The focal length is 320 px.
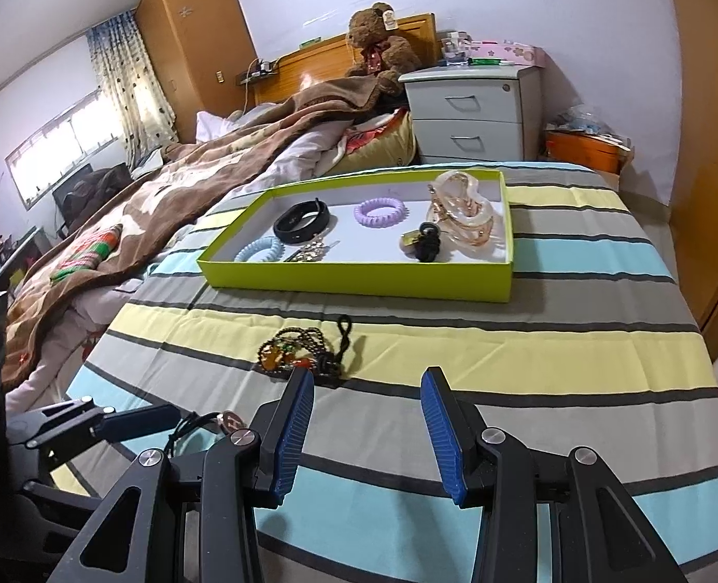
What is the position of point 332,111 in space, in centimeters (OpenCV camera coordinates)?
(-8.9, -58.0, 90.8)

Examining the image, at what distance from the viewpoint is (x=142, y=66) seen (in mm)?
1677

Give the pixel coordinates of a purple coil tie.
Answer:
(380, 211)

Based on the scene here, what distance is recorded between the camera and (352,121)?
0.99 metres

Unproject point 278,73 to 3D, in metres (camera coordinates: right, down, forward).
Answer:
(-0.538, -1.435, 1.700)

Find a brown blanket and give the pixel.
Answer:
(159, 192)

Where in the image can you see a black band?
[301,219]

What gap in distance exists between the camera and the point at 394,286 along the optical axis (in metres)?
0.22

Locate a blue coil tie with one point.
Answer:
(258, 246)

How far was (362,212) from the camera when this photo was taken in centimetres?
32.8

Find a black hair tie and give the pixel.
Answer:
[426,243]

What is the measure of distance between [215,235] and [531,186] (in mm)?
407

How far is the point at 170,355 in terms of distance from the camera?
24.4 centimetres

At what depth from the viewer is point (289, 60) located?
1580mm

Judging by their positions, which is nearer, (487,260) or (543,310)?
(543,310)

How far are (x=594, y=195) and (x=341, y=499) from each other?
0.36 meters

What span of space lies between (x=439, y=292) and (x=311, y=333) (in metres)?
0.09

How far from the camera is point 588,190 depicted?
0.900 ft

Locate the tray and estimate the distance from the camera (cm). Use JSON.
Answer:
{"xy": [356, 287], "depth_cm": 23.2}

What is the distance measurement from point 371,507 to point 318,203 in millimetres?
292

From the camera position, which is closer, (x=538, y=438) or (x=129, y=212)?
(x=538, y=438)

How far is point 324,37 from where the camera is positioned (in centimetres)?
141.0

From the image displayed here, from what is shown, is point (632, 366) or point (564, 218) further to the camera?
point (564, 218)
